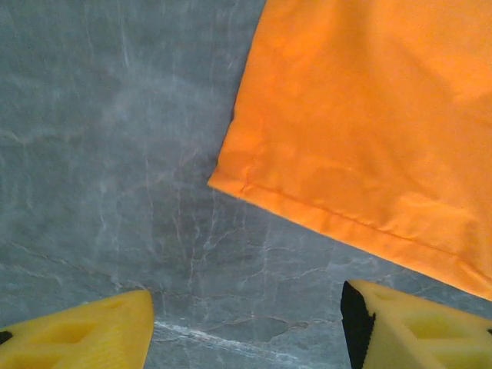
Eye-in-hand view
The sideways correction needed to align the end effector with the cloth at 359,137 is 0.07m right.
